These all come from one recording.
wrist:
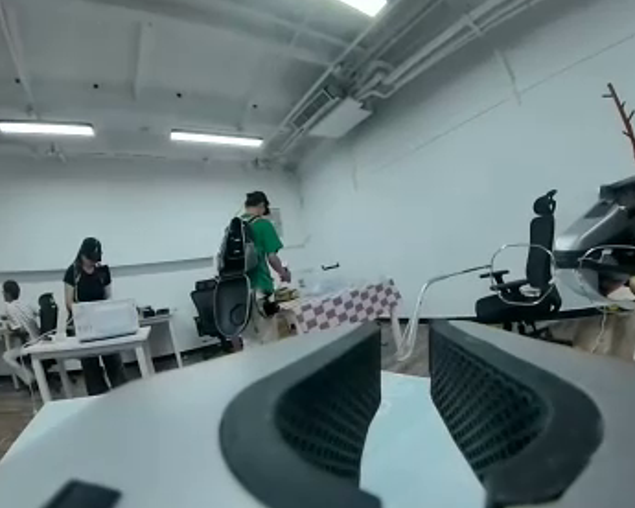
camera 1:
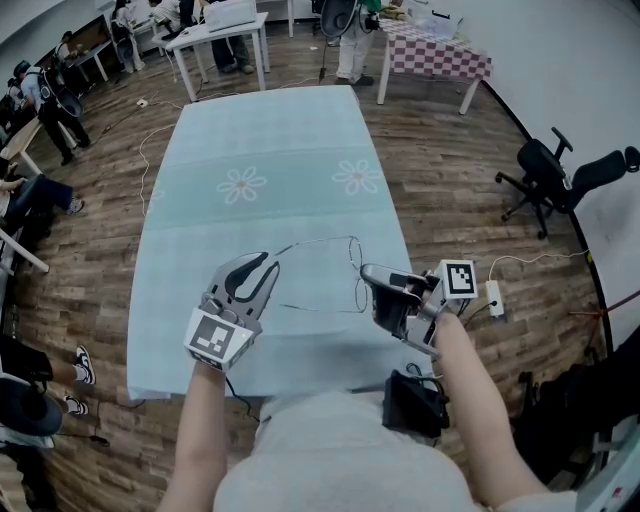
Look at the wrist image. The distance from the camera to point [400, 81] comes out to 8.6 feet.
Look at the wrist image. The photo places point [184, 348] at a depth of 13.4 feet.
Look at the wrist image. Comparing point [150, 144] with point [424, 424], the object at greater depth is point [150, 144].
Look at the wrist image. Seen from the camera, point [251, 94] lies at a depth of 11.4 feet.
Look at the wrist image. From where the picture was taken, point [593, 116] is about 4.6 feet away.
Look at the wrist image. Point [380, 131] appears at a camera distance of 11.4 feet.
